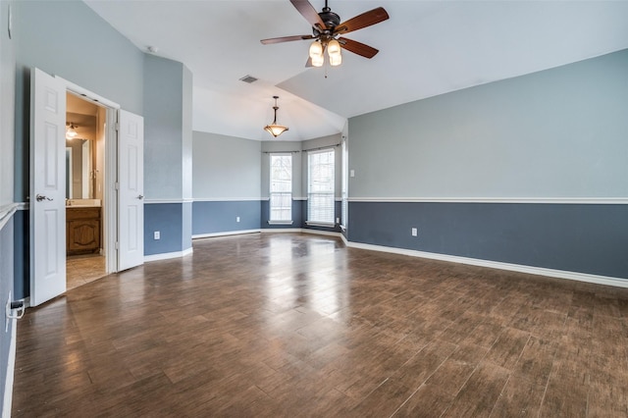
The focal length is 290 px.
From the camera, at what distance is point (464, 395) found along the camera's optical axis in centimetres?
137

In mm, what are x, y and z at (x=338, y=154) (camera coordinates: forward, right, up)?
(7129, 599, 1356)

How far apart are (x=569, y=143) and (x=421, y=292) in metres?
2.59

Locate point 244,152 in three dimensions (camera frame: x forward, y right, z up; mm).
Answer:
(7684, -1857, 1514)

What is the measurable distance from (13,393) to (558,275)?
488cm

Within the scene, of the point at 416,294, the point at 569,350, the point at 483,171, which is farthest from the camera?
the point at 483,171

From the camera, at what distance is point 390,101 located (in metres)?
4.90

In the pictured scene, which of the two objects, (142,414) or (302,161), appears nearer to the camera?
(142,414)

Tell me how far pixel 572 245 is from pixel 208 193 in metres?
6.82

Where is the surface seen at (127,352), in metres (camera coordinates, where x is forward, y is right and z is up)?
(1.73, -1.13, -0.87)

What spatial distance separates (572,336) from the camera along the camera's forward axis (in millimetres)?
1993

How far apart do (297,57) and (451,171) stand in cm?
285

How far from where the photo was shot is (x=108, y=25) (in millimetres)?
3436

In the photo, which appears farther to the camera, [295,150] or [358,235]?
[295,150]

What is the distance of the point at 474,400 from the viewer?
1.34 meters

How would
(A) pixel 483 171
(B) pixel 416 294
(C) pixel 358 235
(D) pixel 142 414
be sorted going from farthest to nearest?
(C) pixel 358 235 > (A) pixel 483 171 > (B) pixel 416 294 > (D) pixel 142 414

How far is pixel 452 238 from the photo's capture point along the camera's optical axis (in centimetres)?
437

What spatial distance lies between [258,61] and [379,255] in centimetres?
360

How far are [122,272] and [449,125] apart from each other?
16.5 ft

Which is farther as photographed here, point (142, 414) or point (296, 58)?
point (296, 58)

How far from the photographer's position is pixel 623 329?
2.10 meters

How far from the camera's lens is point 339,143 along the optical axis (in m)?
7.09

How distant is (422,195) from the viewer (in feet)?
15.4
